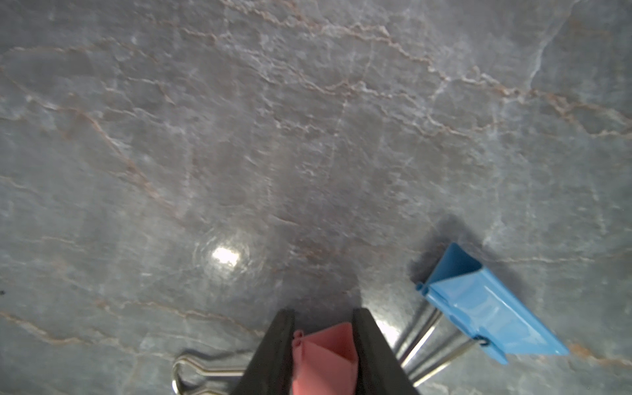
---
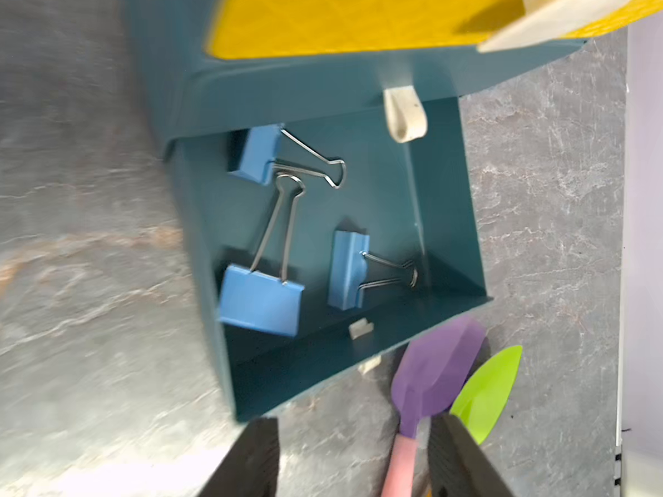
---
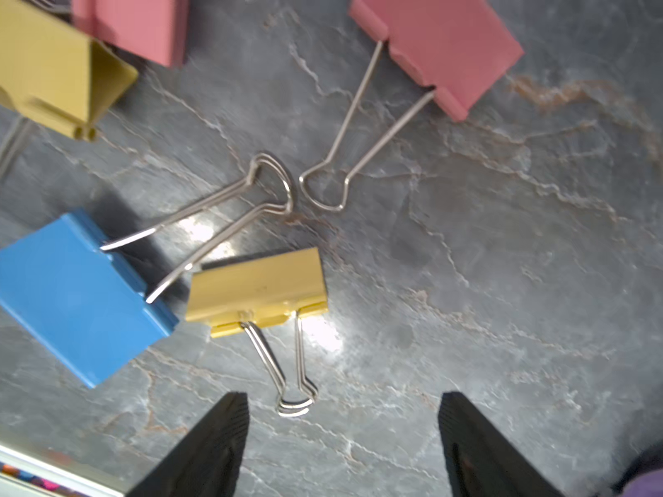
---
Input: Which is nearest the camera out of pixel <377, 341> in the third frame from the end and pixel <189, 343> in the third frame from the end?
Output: Pixel <377, 341> in the third frame from the end is the nearer one.
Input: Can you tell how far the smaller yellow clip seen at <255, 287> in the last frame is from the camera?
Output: Somewhere near 10.6 cm.
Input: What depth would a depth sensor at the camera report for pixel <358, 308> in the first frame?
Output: Pixel <358, 308> in the first frame sits about 9.7 cm away.
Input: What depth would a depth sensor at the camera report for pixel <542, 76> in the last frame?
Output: 10.7 cm or so.
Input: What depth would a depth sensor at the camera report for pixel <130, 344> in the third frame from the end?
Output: I'd estimate 9.7 cm.
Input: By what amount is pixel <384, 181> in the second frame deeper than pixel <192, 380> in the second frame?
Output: About 5.8 cm.
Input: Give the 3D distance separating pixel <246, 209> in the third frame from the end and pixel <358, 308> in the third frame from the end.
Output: Approximately 6.3 cm.
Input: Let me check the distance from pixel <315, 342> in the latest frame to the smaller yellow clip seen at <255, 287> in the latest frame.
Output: About 4.6 cm apart.
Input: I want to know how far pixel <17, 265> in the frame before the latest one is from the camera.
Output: It's about 20.0 cm away.
